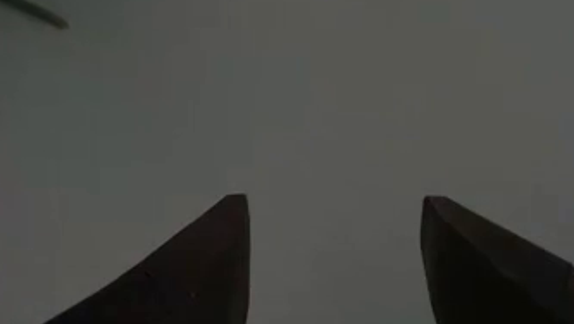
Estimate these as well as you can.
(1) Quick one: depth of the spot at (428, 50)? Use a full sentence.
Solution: Looking through the camera, the spot at (428, 50) is about 20.4 cm away.
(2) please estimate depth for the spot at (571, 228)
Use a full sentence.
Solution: The spot at (571, 228) sits 17.7 cm from the camera.
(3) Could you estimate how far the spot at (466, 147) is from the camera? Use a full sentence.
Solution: From the lens, the spot at (466, 147) is about 19.1 cm away.
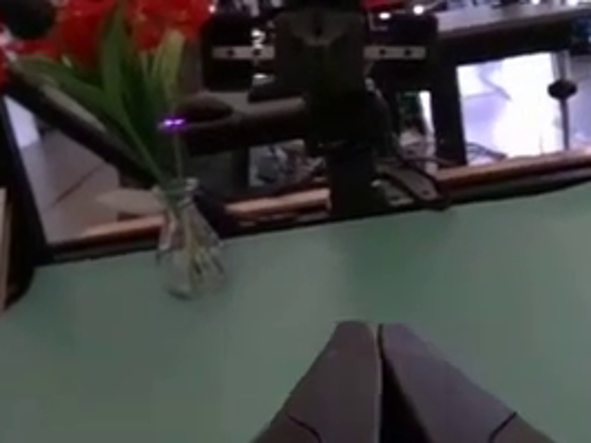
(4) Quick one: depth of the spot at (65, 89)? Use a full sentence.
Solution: Looking through the camera, the spot at (65, 89) is about 54.8 cm away.
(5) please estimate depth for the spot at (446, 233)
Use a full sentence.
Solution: The spot at (446, 233) sits 68.0 cm from the camera.
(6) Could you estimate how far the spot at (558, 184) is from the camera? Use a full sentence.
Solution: From the lens, the spot at (558, 184) is about 74.3 cm away.
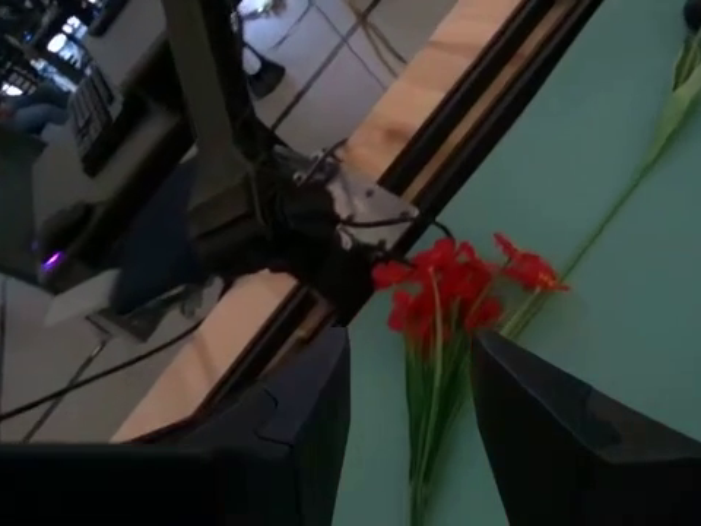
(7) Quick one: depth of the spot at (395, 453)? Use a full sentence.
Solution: Looking through the camera, the spot at (395, 453) is about 33.8 cm away.
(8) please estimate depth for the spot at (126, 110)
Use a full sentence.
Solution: The spot at (126, 110) sits 86.2 cm from the camera.
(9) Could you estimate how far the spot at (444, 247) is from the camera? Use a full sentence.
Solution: From the lens, the spot at (444, 247) is about 33.7 cm away.
